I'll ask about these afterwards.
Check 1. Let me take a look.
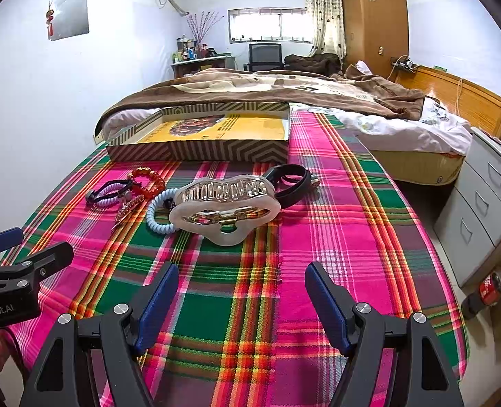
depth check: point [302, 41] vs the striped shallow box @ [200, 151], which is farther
point [302, 41]
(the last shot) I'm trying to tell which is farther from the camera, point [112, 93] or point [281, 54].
point [281, 54]
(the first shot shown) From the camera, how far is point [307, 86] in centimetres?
115.3
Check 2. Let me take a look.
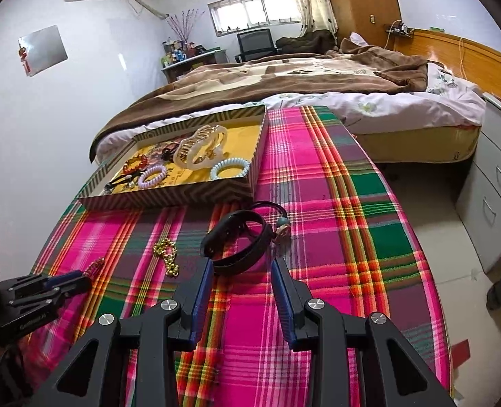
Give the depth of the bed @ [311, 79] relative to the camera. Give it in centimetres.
80.7
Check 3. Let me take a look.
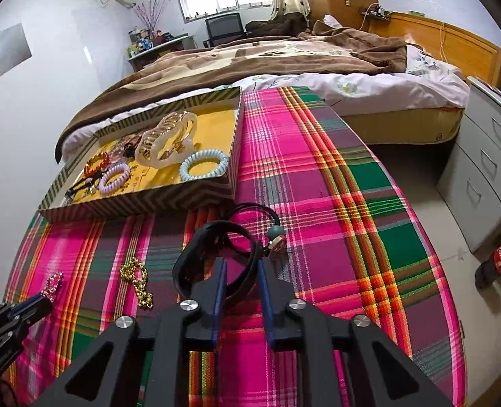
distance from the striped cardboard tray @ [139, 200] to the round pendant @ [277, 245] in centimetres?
13.2
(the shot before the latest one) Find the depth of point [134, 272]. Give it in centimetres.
19.3
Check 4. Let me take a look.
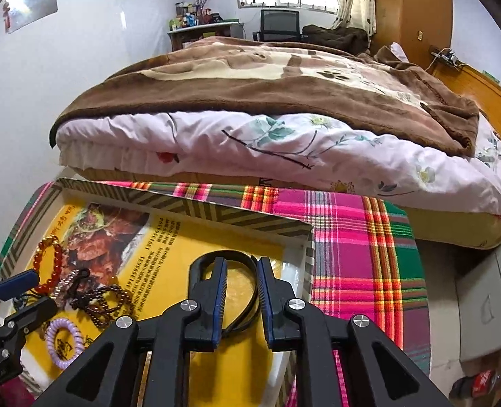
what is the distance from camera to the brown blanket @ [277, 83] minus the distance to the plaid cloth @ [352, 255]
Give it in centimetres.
39.8
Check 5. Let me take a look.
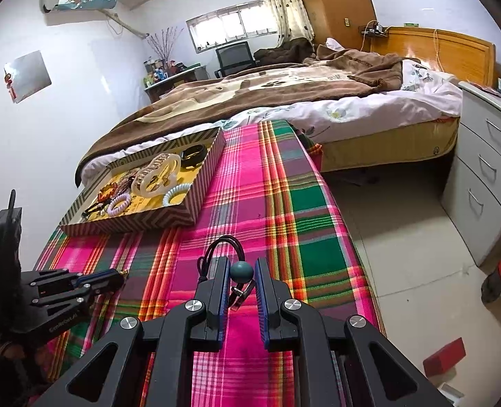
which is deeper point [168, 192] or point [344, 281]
point [168, 192]
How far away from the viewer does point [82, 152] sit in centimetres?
130.2
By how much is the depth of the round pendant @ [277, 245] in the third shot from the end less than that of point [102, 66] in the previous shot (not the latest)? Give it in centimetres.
91.1
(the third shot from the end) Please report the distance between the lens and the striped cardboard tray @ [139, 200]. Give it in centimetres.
18.0
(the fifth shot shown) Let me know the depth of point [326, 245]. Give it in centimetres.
18.1
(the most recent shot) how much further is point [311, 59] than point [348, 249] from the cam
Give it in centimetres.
148.3
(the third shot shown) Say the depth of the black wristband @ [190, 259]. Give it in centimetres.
14.0
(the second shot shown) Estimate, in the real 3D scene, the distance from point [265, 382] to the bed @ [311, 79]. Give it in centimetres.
100.7
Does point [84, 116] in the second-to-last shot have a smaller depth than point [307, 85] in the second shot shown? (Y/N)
Y
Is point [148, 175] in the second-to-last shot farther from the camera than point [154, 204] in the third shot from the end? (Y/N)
Y
